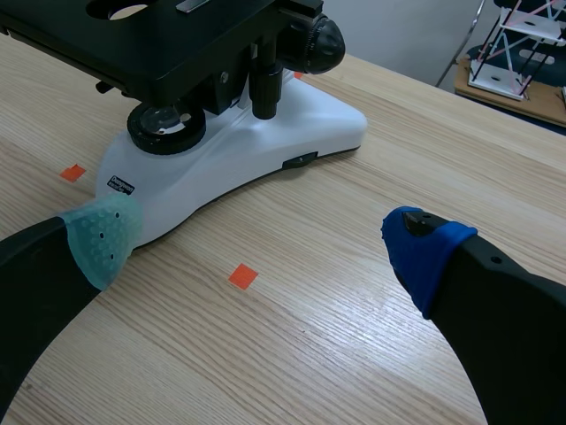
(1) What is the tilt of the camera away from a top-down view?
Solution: ~35 deg.
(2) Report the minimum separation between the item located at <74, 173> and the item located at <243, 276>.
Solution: ~8 inches.
